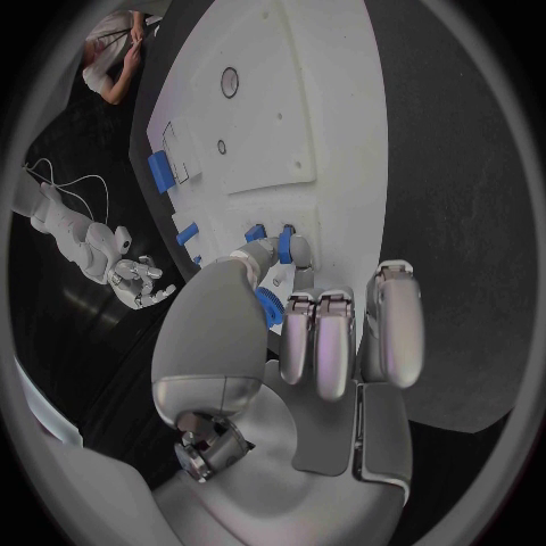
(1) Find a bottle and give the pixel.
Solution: not found
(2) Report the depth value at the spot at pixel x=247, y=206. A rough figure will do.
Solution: 6 inches
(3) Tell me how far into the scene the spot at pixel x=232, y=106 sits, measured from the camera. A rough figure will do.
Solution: 4 inches
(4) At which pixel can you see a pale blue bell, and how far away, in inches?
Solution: not in frame
